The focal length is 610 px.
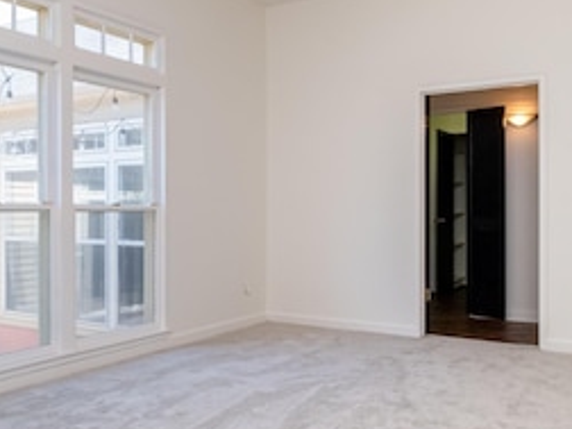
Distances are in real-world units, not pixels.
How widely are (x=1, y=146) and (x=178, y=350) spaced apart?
6.82 ft

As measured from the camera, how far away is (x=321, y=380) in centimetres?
400

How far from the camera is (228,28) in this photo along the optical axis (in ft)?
18.8

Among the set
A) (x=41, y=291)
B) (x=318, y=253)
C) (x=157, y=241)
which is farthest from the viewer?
(x=318, y=253)

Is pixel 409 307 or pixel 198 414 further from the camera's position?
pixel 409 307

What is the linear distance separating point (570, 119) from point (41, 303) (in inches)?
165

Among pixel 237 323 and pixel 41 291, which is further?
pixel 237 323

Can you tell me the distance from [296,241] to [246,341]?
1.31 meters

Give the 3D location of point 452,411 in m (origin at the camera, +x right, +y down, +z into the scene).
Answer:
(0.90, 1.09, 3.41)

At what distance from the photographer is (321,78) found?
601 centimetres

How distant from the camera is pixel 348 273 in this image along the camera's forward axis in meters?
5.87

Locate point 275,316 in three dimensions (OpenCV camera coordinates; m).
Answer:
(-0.13, 1.04, 6.20)

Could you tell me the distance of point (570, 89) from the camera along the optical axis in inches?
194

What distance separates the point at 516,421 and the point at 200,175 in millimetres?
3193

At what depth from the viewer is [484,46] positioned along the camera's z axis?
5257 mm

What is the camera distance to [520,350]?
496 cm

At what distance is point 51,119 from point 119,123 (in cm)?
75

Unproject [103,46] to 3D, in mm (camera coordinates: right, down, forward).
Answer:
(-1372, -1244, 4452)

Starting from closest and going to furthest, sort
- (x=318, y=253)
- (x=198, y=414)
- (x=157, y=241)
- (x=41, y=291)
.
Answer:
(x=198, y=414) < (x=41, y=291) < (x=157, y=241) < (x=318, y=253)

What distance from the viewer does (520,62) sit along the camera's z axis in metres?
5.11

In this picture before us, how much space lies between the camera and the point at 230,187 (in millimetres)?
5722

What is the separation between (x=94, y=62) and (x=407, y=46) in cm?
282

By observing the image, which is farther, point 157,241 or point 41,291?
point 157,241
